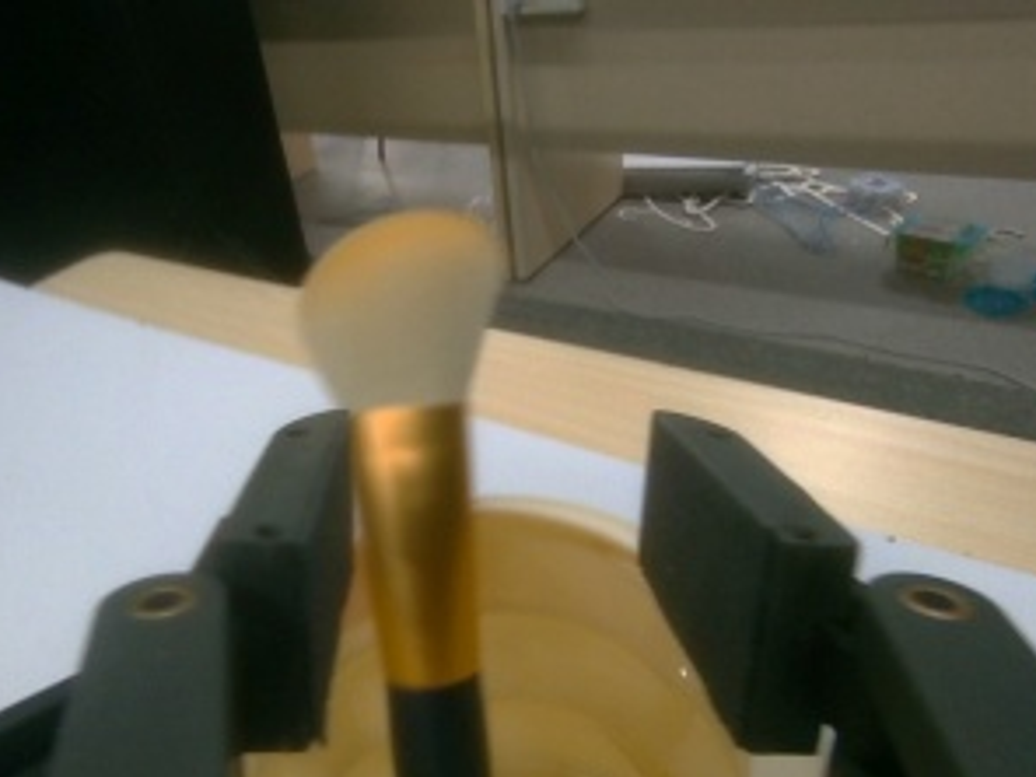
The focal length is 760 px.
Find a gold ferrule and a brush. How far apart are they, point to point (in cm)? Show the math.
Gold ferrule: at (411, 481), depth ≈ 9.9 cm
Brush: at (400, 288), depth ≈ 9.5 cm
Gap across the image ≈ 2.4 cm
Depth gap = 9.9 - 9.5 = 0.4 cm
Distance = sqrt(gap across the image^2 + depth gap^2) = sqrt(2.4^2 + 0.4^2) = 2.4 cm
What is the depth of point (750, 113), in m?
1.460
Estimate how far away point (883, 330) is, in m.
1.642
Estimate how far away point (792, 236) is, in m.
2.007
